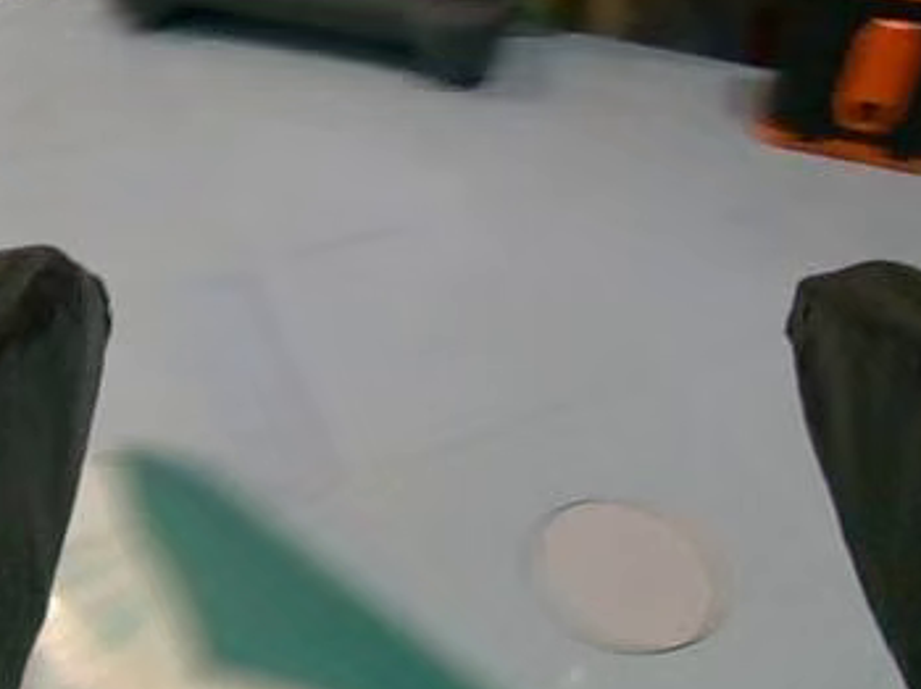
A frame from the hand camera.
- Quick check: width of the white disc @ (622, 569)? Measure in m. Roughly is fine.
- 0.05 m
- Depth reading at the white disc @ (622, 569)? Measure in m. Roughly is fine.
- 0.27 m
